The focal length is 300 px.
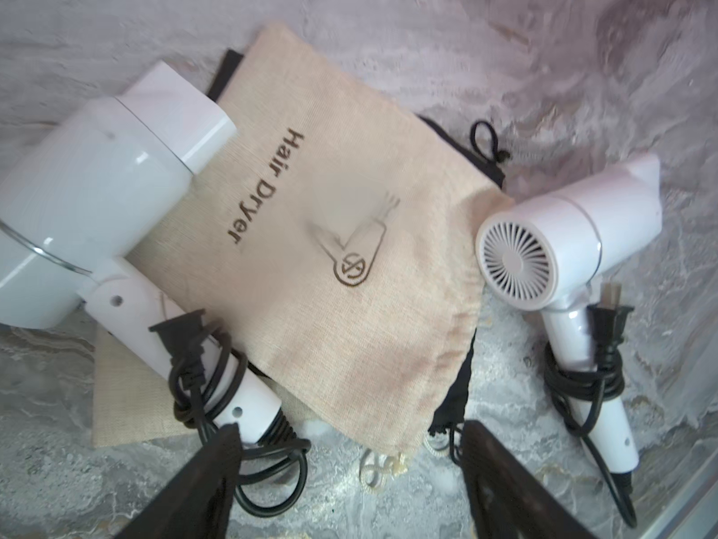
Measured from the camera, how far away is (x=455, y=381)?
0.218 metres

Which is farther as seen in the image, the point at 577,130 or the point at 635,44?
the point at 635,44

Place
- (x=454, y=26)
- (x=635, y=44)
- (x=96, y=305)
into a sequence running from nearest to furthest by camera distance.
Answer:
(x=96, y=305) < (x=454, y=26) < (x=635, y=44)

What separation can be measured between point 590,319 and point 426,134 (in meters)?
0.167

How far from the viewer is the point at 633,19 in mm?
318

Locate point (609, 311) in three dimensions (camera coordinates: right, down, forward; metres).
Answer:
(0.163, 0.025, 0.202)

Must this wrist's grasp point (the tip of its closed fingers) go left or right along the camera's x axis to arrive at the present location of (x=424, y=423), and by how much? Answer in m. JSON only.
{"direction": "right", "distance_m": 0.044}

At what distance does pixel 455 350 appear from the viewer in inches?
8.33

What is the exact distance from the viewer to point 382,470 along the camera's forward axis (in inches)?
8.93

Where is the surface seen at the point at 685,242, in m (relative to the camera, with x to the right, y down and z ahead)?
(0.317, -0.025, 0.300)

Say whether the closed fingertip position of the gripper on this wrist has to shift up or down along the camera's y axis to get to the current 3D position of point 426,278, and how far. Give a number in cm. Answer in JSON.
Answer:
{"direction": "up", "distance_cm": 4.3}

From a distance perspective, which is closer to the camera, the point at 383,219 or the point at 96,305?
the point at 96,305

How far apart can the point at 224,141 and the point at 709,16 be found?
52.8 centimetres

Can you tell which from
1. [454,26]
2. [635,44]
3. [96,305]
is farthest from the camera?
[635,44]

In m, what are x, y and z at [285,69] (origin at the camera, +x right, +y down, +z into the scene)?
(-0.054, -0.137, 0.219)

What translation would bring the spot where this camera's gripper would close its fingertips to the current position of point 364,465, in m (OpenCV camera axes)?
(0.006, 0.085, 0.129)

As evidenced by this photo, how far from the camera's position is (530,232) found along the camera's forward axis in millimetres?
196

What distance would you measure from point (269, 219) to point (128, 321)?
0.103 metres

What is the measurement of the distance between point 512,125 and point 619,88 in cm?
13.1

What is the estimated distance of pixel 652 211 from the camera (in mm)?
213

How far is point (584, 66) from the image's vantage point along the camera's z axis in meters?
0.300

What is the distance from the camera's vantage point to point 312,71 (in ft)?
0.721

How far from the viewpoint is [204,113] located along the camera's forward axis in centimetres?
17.7

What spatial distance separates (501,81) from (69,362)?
401 millimetres

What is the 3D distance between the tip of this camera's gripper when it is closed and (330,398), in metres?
0.113

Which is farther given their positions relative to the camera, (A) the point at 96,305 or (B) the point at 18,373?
(B) the point at 18,373

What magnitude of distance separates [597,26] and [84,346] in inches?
20.52
